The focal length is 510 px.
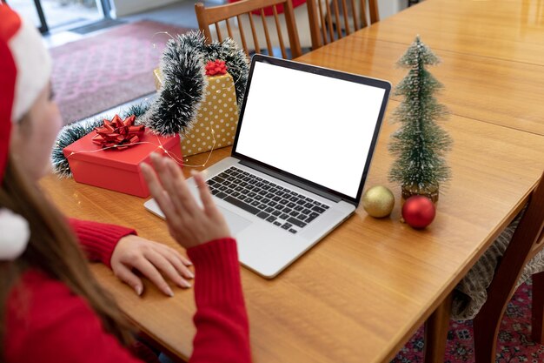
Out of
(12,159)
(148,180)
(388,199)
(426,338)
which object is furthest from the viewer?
(426,338)

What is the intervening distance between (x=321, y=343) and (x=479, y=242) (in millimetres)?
345

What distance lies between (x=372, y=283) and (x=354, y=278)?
0.10 feet

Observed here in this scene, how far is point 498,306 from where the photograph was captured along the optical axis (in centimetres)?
116

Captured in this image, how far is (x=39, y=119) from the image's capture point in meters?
0.61

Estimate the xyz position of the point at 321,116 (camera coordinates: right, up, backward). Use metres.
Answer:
(0.10, 0.13, -0.99)

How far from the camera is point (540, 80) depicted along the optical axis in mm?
1440

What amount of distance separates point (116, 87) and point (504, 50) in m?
2.61

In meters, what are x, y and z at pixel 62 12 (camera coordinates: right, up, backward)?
(-2.10, 1.69, -5.14)

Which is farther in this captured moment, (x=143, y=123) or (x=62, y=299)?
(x=143, y=123)

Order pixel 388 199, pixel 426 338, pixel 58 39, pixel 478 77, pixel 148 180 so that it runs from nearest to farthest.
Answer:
pixel 148 180 → pixel 388 199 → pixel 426 338 → pixel 478 77 → pixel 58 39

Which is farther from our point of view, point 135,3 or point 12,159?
point 135,3

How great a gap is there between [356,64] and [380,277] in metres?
0.99

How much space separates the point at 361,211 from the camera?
0.96 meters

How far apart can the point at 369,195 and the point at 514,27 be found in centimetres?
127

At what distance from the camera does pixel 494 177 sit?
103 cm

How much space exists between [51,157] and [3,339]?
25.9 inches

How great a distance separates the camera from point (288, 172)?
1.04 metres

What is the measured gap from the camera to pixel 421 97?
883 millimetres

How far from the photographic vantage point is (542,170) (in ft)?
3.45

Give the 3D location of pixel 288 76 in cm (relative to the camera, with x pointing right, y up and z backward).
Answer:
(3, 21, -105)

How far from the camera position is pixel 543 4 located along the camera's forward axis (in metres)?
1.94

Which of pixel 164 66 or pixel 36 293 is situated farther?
pixel 164 66
